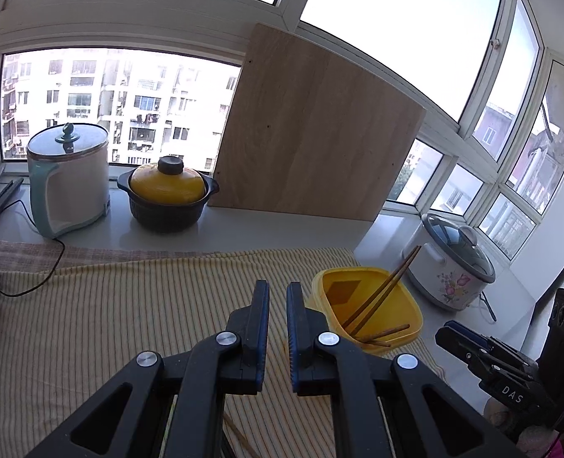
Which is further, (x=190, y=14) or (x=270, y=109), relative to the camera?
(x=270, y=109)

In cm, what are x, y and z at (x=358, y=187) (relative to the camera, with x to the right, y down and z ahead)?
(22.1, -11.9, 71.0)

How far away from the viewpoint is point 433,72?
671 mm

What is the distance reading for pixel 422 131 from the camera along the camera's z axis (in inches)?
28.90

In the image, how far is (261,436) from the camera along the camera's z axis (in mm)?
227

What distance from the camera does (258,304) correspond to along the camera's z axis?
9.9cm

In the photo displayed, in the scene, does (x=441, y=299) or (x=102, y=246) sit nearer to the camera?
(x=102, y=246)

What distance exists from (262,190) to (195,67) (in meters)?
0.330

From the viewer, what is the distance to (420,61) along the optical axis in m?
0.628

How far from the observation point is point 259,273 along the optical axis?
17.75 inches

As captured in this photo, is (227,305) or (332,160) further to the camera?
(332,160)

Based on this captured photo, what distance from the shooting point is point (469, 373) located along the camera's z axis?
1.299 ft

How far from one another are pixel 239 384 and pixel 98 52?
0.623m

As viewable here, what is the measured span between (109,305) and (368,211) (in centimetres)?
73.7

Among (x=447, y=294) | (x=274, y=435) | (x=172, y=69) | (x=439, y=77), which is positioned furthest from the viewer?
(x=439, y=77)

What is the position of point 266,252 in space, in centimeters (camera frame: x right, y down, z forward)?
(-2.9, 4.6, 49.7)

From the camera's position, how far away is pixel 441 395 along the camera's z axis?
49 millimetres

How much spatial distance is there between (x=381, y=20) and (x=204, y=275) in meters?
0.786

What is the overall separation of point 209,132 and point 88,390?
57.4 centimetres

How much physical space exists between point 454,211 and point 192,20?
5.465 feet

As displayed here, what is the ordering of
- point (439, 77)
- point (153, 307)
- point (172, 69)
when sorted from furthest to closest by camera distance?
1. point (439, 77)
2. point (172, 69)
3. point (153, 307)

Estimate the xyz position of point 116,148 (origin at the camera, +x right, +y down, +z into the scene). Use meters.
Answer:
(-0.394, -0.192, 0.498)

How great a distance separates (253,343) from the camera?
0.077 m
